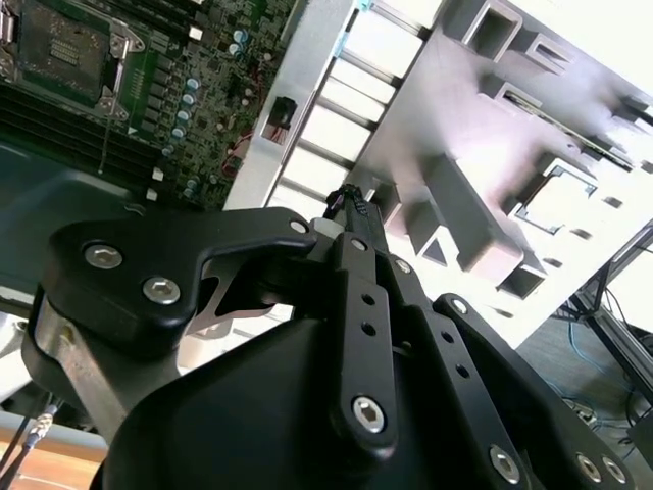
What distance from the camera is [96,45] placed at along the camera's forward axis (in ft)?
0.942

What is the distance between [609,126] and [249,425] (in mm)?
392

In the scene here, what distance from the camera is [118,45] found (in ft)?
0.934

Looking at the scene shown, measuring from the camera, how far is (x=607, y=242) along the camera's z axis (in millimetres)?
408

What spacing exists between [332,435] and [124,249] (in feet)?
0.173

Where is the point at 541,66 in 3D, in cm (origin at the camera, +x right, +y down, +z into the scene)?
(16.2, -13.1, 30.0)

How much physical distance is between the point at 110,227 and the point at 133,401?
3.7 cm

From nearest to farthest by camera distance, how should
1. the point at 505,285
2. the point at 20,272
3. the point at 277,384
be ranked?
the point at 277,384
the point at 20,272
the point at 505,285

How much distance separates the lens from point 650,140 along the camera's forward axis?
0.341 meters

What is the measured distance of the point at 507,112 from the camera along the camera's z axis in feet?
1.084

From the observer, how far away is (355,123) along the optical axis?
0.341 metres

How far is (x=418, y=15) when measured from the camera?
29.7 centimetres

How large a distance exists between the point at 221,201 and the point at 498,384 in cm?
30.0

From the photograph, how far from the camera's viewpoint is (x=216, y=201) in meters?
0.359

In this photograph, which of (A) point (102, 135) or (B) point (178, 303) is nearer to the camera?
(B) point (178, 303)

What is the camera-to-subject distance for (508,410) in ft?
0.316

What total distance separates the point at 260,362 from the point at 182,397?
0.016m

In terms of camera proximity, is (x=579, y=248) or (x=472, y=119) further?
(x=579, y=248)

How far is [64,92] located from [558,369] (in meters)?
1.997

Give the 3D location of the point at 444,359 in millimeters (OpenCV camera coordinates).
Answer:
(26, 25, 87)

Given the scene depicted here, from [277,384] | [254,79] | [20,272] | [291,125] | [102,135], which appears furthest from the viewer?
[102,135]

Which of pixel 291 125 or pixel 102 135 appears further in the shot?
pixel 102 135

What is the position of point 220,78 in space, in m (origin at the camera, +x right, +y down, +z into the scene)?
(-0.078, -0.123, 0.302)
